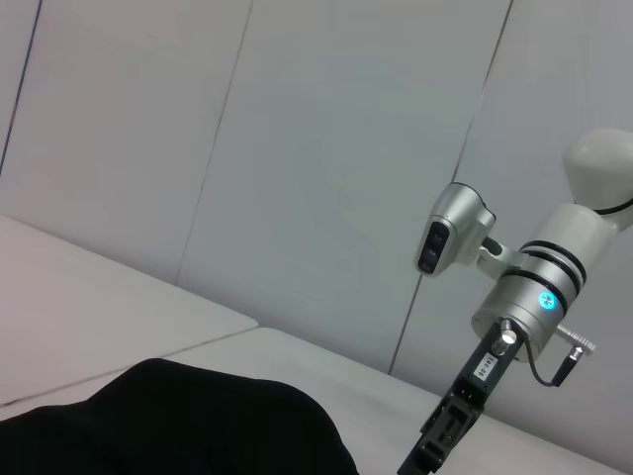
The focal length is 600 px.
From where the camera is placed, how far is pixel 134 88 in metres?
0.997

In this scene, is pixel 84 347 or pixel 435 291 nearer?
pixel 84 347

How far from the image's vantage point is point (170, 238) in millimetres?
990

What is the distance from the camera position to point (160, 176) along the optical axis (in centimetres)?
99.0

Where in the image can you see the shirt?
(198, 427)

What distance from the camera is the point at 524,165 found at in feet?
2.676

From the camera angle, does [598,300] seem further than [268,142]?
No

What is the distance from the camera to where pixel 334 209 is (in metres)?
0.900

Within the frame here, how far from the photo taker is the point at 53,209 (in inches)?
41.54

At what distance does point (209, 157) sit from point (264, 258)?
185 millimetres

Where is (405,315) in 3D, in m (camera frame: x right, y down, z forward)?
(0.139, 0.107, 0.876)

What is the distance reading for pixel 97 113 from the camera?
40.17 inches

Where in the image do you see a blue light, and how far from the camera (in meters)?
(548, 300), 0.508 meters

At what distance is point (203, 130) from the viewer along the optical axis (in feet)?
3.157

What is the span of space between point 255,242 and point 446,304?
30.5cm

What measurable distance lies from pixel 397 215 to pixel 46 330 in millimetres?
483

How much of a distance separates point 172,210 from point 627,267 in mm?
669

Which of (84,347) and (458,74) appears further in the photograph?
(458,74)

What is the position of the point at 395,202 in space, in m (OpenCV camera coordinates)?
(0.124, -0.057, 0.872)
